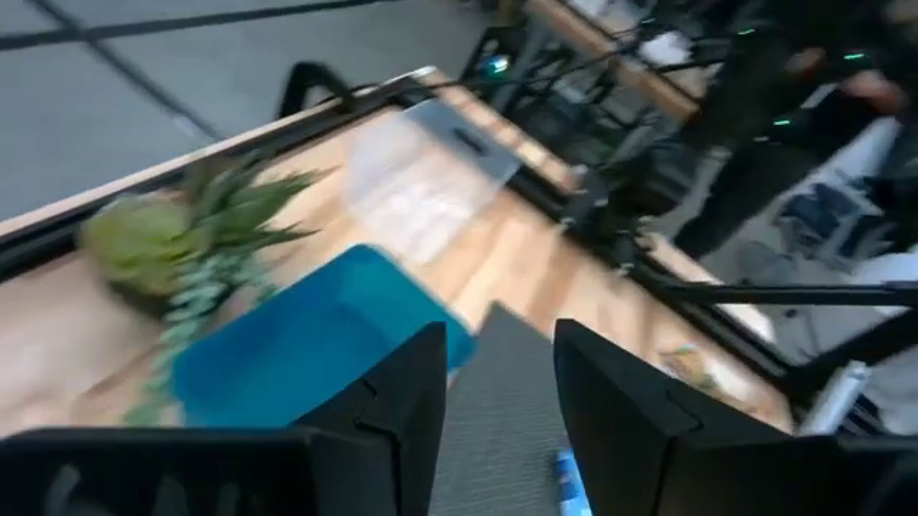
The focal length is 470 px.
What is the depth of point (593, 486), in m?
0.084
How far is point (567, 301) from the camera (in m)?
0.580
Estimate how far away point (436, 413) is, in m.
0.089
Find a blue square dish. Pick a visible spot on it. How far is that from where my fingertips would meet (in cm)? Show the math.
Where the fingertips would meet: at (505, 344), depth ≈ 11.0 cm
Blue square dish: at (276, 363), depth ≈ 35.3 cm
Forward = object depth - fingertip depth = 35.3 - 11.0 = 24.3 cm
Right of the fingertips ≈ -15.2 cm
Down from the fingertips ≈ 5.8 cm
Total distance = sqrt(forward^2 + right^2 + down^2) = sqrt(24.3^2 + (-15.2)^2 + 5.8^2) = 29.2 cm
